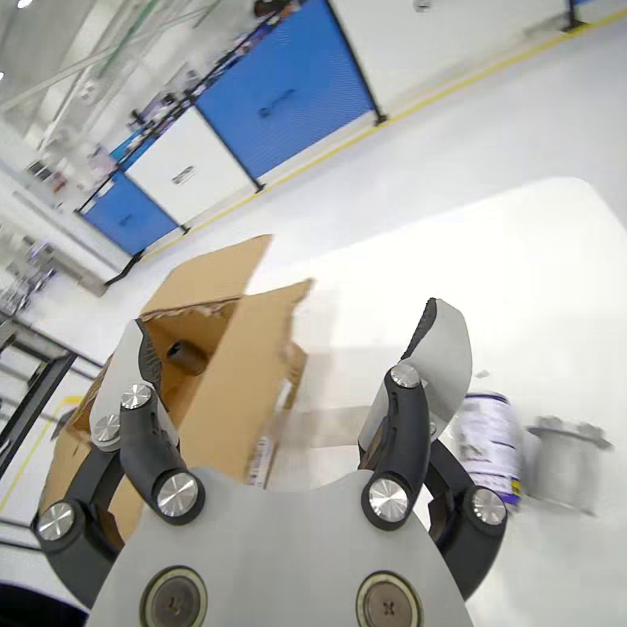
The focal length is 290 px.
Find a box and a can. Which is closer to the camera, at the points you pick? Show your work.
Box: at (226, 412), depth ≈ 27.6 cm
Can: at (487, 431), depth ≈ 23.6 cm
Comparison: 23.6 < 27.6
Closer to the camera: can
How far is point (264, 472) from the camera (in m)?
0.38
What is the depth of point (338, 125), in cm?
264.2
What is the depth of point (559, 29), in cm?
176.3
